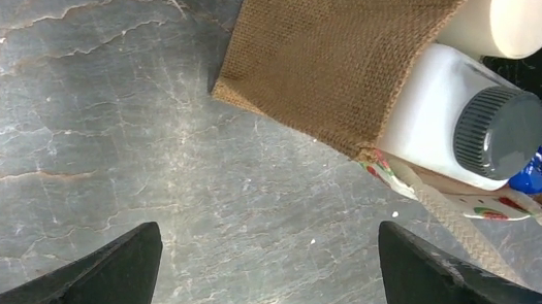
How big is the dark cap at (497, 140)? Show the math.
Real size ≈ 3.5 cm
Endpoints: (488, 178), (510, 88)
Apparent size = √((510 - 488)² + (178 - 88)²) = 93 px
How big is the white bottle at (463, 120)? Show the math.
Real size ≈ 5.9 cm
Endpoints: (402, 91), (533, 153)
Apparent size = √((533 - 402)² + (153 - 91)²) = 145 px
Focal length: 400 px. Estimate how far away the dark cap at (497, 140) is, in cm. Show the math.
Distance = focal length · real size / apparent size = 400 · 3.5 / 93 = 15.1 cm
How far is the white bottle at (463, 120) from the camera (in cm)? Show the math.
Distance = focal length · real size / apparent size = 400 · 5.9 / 145 = 16.3 cm
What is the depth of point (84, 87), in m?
0.241
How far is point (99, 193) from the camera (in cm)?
26.7
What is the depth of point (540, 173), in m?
0.245
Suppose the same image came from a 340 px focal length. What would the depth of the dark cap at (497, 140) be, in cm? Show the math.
Distance = focal length · real size / apparent size = 340 · 3.5 / 93 = 12.8 cm
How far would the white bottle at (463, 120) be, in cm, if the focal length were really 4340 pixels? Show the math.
Distance = focal length · real size / apparent size = 4340 · 5.9 / 145 = 176.6 cm
